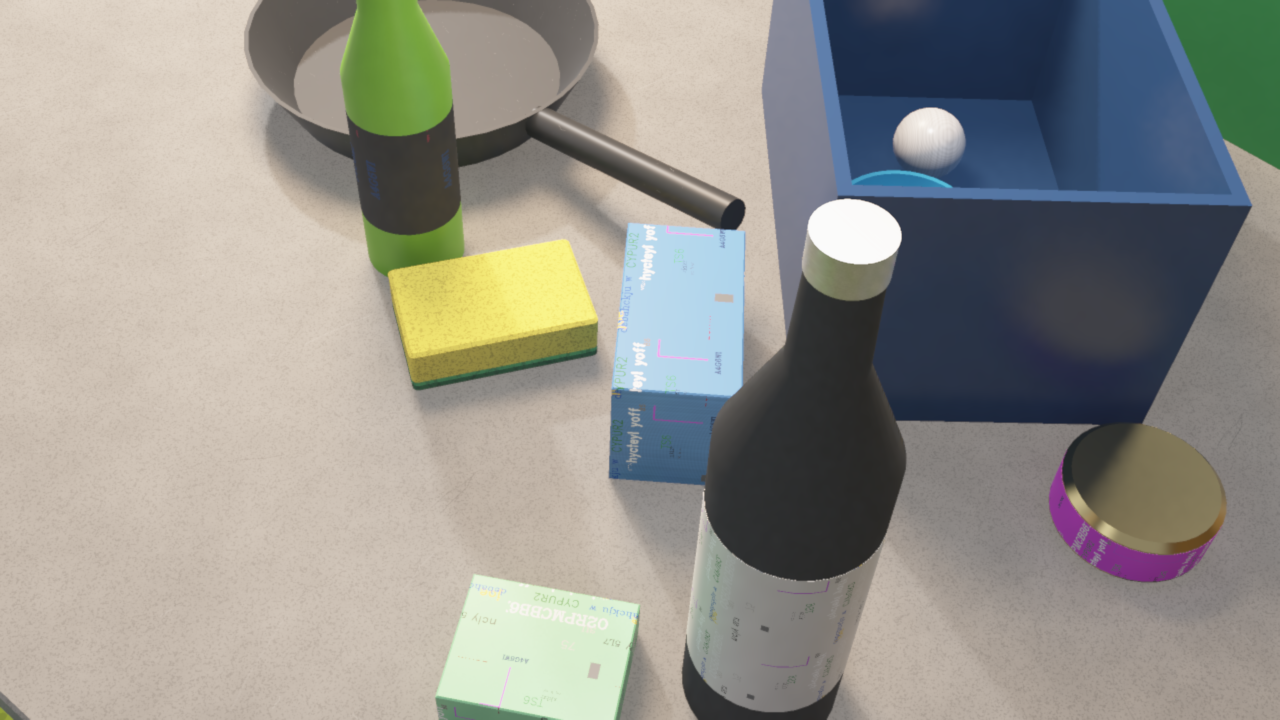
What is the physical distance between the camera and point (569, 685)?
0.633m

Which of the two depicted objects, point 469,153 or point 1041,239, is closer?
point 1041,239

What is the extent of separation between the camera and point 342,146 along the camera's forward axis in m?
0.887

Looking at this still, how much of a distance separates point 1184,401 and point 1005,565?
0.171 m

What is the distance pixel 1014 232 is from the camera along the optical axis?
0.668 metres

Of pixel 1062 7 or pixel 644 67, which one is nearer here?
pixel 1062 7

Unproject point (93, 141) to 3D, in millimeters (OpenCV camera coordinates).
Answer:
(-365, -146, 912)

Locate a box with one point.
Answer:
(675, 349)

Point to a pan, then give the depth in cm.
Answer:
(487,83), 96.1 cm

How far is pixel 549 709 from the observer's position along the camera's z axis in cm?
62.4

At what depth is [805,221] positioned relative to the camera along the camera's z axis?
2.463 ft

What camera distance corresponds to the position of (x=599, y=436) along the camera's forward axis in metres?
0.764

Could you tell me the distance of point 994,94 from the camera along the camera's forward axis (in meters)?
0.969

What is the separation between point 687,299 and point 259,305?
269mm

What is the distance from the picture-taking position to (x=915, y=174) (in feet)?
2.857

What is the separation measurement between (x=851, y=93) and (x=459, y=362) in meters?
0.372

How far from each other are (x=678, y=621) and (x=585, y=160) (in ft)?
1.016

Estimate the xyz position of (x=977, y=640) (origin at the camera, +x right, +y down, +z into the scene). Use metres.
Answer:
(0.170, 0.141, 0.688)

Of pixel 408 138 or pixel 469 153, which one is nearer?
pixel 408 138
